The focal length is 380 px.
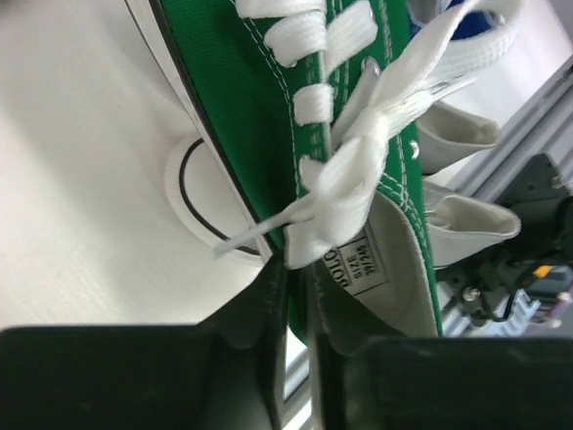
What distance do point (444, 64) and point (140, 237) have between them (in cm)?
21.3

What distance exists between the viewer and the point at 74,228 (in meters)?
0.241

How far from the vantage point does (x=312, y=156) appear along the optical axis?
0.378ft

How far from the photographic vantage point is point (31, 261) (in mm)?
232

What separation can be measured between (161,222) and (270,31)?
18.0cm

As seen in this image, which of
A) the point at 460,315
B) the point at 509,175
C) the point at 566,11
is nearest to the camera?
the point at 460,315

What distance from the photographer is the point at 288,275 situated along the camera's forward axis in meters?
0.126

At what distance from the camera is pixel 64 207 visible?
0.787 feet

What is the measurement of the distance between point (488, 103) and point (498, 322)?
0.220 metres

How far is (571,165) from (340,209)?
1.474 feet

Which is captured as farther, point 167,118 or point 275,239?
point 167,118

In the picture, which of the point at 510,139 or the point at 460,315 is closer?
the point at 460,315

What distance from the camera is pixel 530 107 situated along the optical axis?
1.369 feet

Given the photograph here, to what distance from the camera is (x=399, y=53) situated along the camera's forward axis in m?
0.119

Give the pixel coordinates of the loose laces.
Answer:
(359,162)

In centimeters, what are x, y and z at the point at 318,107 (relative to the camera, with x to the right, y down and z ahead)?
(0.9, -3.1, 11.1)

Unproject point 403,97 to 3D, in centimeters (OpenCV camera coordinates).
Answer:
(3.4, -3.4, 10.9)

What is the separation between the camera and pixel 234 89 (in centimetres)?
12.2
